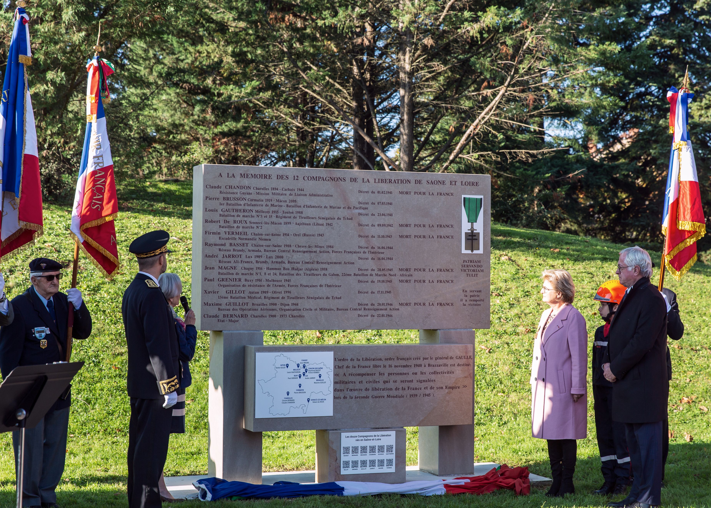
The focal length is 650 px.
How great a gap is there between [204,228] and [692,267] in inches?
534

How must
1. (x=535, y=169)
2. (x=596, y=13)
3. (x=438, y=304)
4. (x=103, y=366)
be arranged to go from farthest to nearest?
(x=535, y=169), (x=596, y=13), (x=103, y=366), (x=438, y=304)

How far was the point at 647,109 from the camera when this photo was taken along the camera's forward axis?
76.9 ft

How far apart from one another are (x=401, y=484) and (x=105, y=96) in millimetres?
4534

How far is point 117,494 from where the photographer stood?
560cm

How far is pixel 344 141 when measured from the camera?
1903 centimetres

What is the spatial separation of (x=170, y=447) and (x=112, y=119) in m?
9.85

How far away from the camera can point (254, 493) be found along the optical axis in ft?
17.9

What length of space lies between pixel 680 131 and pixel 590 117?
632 inches

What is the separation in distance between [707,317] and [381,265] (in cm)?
854

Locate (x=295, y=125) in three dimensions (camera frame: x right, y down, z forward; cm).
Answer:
(-160, -341, 1738)

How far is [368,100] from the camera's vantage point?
604 inches

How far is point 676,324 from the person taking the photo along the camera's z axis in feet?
19.6

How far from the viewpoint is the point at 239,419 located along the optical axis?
19.4 feet

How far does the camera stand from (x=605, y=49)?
47.8 ft

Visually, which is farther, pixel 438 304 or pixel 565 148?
pixel 565 148

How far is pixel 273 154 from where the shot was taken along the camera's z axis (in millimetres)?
21406

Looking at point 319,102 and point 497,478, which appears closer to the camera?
point 497,478

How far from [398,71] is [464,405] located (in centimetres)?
1042

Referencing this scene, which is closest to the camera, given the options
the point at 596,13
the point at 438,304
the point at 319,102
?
the point at 438,304

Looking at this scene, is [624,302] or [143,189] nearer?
[624,302]

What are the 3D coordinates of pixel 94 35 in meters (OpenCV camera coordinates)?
(-5.34, -4.48, 13.35)

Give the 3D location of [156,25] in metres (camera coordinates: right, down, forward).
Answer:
(-4.30, -4.93, 14.09)
